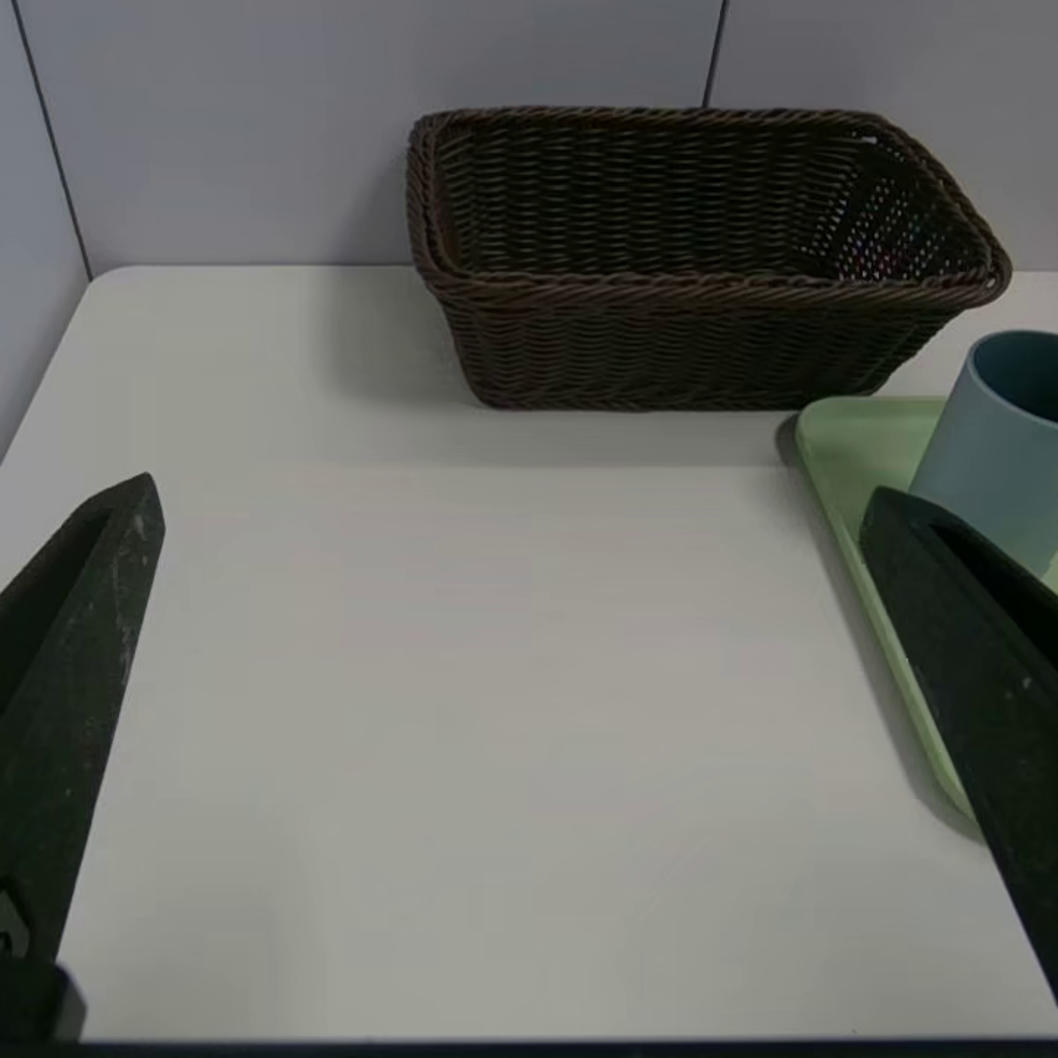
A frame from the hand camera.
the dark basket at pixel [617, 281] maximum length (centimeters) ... 29.3
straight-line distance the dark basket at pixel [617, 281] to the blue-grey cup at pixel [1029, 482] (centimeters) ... 19.5
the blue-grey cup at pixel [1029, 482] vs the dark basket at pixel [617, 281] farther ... dark basket
